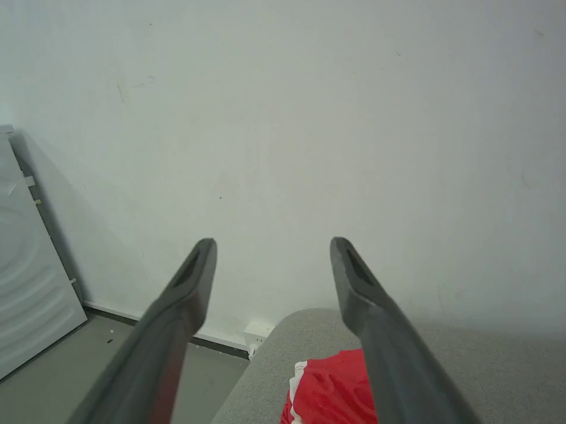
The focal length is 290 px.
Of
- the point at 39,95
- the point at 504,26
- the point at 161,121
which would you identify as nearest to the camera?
the point at 504,26

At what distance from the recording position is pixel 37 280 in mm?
1110

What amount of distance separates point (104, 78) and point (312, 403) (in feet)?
3.010

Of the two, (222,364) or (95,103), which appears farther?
(222,364)

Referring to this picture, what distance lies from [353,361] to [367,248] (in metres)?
0.299

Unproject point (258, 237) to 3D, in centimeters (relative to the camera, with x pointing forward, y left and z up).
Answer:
(75.5, 6.5, -6.7)

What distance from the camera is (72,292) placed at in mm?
1227

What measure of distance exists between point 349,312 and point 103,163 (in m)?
1.047

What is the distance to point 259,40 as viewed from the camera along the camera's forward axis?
0.572 meters

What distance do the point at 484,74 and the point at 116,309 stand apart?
1.492 meters

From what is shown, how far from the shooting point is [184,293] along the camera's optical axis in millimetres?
80

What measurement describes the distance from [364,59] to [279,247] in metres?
0.452

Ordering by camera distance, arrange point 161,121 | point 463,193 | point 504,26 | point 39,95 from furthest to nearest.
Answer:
point 39,95 → point 161,121 → point 463,193 → point 504,26

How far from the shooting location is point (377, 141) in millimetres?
545

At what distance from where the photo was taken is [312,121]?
586 mm

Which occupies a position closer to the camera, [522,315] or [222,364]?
[522,315]

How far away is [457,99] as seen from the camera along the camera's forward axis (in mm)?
467

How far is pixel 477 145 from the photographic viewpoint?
18.73 inches

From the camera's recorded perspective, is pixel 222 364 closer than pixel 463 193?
No

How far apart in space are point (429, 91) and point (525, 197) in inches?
9.46

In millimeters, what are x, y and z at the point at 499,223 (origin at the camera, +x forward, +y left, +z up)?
(501, -384, -20)

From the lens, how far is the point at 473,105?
18.11 inches

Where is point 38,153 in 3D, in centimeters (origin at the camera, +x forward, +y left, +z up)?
(107.6, 92.5, 22.3)
